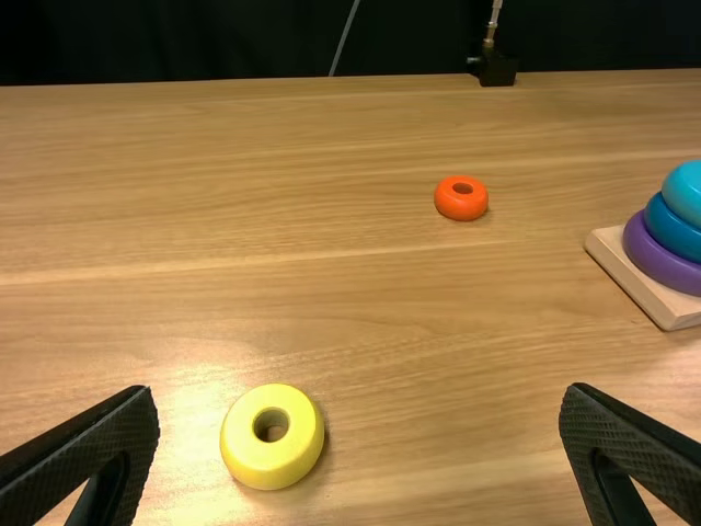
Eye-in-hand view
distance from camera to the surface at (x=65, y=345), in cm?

24.9 cm

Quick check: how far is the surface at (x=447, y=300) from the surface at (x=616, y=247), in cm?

12.7 cm

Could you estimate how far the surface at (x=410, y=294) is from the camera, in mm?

286 mm

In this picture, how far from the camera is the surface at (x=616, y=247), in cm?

29.6 cm

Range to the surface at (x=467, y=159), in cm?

41.9 cm

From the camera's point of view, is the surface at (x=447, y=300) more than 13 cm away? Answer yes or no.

yes

